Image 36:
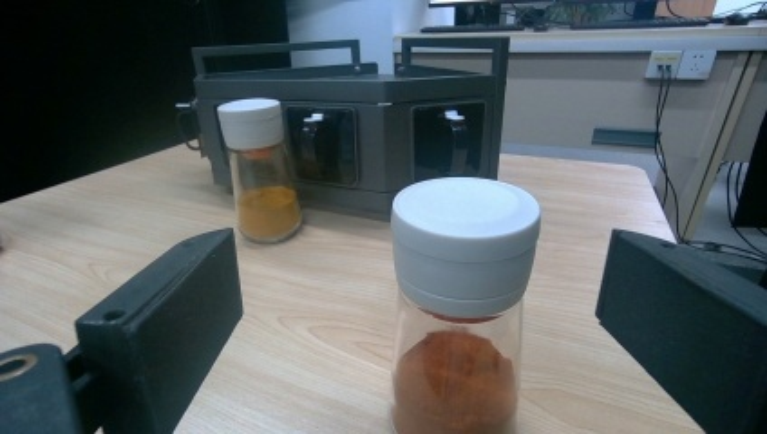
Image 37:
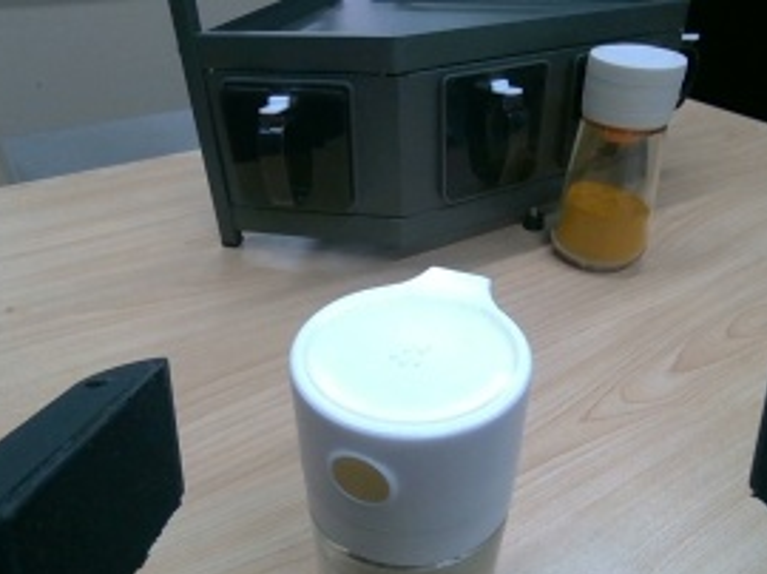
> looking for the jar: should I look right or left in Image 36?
Left.
